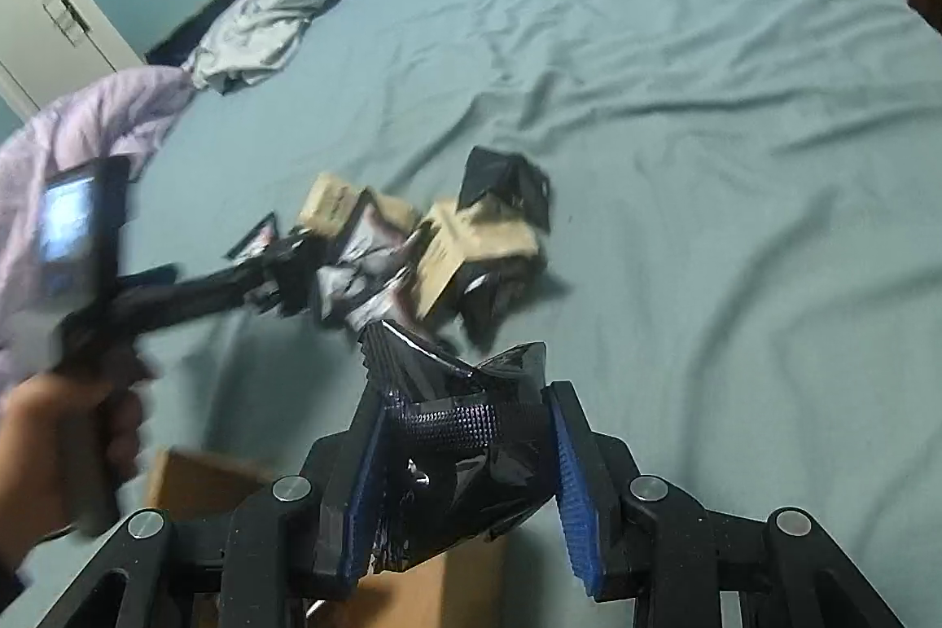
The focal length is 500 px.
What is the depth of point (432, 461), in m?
0.104
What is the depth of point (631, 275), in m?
0.269
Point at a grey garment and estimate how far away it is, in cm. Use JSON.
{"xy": [253, 39], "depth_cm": 70.9}
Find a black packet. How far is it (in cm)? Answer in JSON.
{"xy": [506, 175], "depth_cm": 29.8}
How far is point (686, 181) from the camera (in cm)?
28.9
